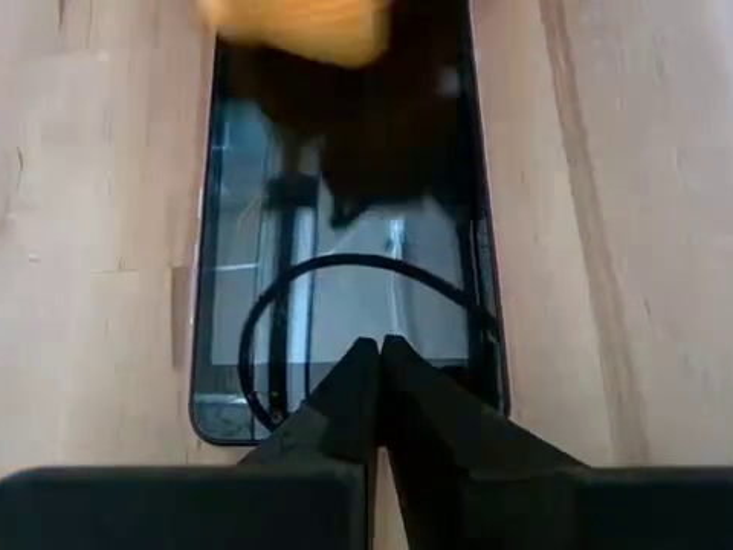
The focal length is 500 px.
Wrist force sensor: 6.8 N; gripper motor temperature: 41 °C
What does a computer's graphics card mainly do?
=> It processes and renders the images that appear on the screen.
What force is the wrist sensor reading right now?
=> 6.8 N
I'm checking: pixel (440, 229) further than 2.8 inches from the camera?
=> Yes
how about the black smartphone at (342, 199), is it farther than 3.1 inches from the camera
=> Yes
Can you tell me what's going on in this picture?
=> A dark gripper is over a glossy, dark, phone-like rectangle with a thin black loop on it, lying on a pale wooden surface, with a blurry orange shape at the top.
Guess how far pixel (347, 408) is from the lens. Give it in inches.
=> 2.9
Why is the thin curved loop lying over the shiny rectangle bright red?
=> The loop isn't red; it's black.
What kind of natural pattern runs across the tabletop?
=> Woodgrain
